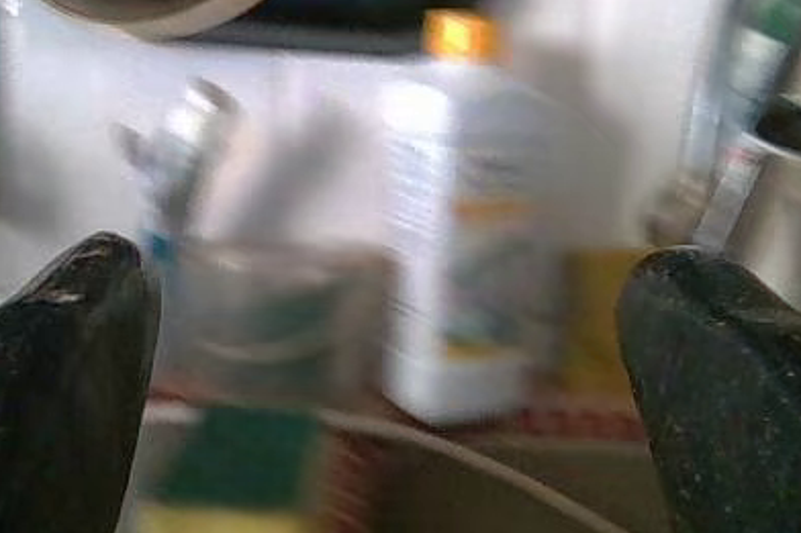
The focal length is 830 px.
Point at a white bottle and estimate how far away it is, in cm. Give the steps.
Pixel: (468, 127)
Opposite edges: (466, 13), (466, 419)
Size in pixels = 419 − 13 = 406 px
Physical size ≈ 22.8 cm
Distance = focal length × physical size / size in pixels = 830 × 22.8 / 406 = 46.6 cm
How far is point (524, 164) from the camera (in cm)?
45.2
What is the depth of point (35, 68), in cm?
54.6
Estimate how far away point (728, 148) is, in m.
0.48
